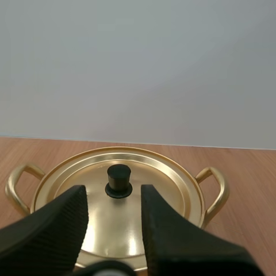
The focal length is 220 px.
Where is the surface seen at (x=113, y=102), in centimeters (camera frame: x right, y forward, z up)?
(-4.5, 40.7, 6.5)

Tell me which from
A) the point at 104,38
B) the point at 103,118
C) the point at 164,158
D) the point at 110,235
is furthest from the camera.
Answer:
the point at 103,118

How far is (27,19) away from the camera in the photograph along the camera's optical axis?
33.8cm

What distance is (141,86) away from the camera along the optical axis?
0.392m

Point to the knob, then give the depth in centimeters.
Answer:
(119, 180), 20.6 centimeters

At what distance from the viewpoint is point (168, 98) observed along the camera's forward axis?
0.403 m

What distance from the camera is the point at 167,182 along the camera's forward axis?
24.9cm

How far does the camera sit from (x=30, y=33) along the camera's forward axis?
349mm

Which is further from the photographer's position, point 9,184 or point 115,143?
point 115,143

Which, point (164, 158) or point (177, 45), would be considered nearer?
point (164, 158)

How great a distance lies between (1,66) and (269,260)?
0.475 meters

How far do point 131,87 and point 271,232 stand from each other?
0.298 metres

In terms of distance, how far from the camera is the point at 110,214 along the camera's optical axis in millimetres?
195

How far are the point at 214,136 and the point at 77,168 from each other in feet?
0.951

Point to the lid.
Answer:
(148, 181)

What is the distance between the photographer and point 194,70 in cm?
37.8

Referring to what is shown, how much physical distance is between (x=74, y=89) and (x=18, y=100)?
0.354ft

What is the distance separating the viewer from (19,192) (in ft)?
1.023

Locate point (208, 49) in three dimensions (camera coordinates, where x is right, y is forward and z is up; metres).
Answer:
(0.114, 0.360, 0.143)
